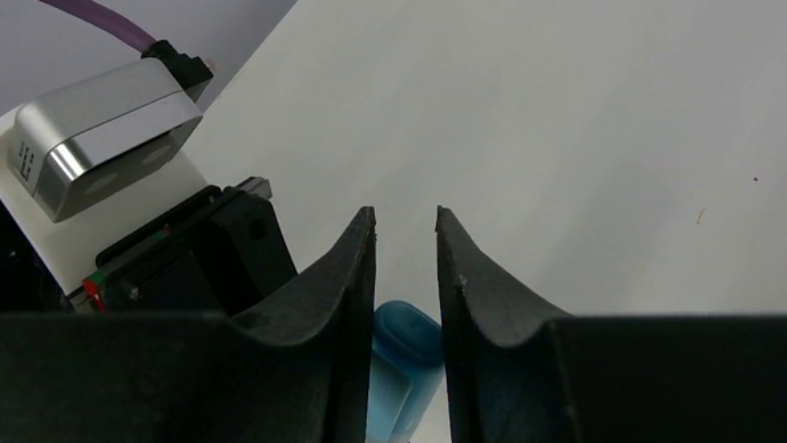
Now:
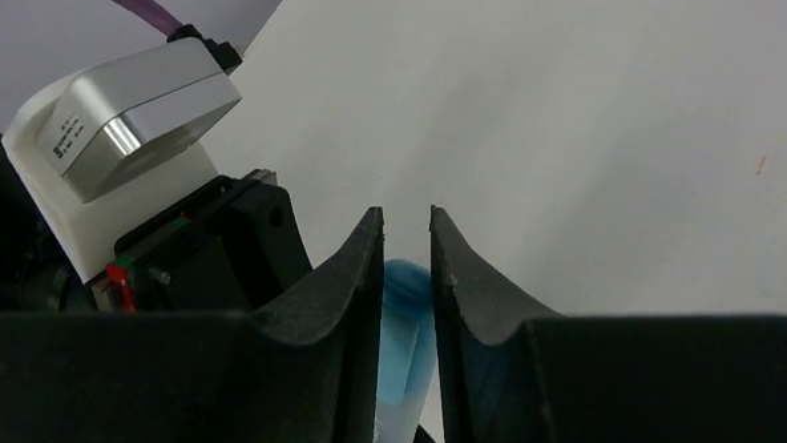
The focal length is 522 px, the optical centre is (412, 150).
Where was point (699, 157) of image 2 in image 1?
[654, 203]
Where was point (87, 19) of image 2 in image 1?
[86, 26]
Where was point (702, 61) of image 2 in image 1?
[660, 120]
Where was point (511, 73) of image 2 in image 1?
[494, 114]
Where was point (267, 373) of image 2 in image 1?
on the gripper
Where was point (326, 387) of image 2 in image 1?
on the gripper
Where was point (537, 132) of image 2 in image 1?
[516, 169]
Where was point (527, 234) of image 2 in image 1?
[504, 260]
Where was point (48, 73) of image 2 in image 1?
[44, 76]
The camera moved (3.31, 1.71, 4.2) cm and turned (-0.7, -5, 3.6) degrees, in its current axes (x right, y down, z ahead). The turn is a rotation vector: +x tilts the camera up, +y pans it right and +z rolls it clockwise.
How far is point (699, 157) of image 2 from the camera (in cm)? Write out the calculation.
Same point in image 1: (654, 203)
Lens distortion: small
Corrected for the turn = (654, 203) rotated by (0.7, 5, -3.6) degrees = (714, 181)
Shift in y = 181 - 157 = 24 px
Pixels from centre = 181 - 150 = 31 px
Depth = (focal length * move down - pixels from centre * move ahead) / shift = (522 * 1.71 - 31 * 4.2) / 24 = (892.62 - 130.2) / 24 = 762.42 / 24 = 31.8 cm
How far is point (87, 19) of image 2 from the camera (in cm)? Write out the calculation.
Same point in image 1: (86, 26)
Lens distortion: small
Corrected for the turn = (86, 26) rotated by (0.7, 5, -3.6) degrees = (139, 44)
Shift in x = 139 - 87 = 52 px
Pixels from centre = 139 - 412 = -273 px
Depth = (focal length * move right - pixels from centre * move ahead) / shift = (522 * 3.31 - (-273) * 4.2) / 52 = (1727.82 - (-1146.6)) / 52 = 2874.42 / 52 = 55.3 cm
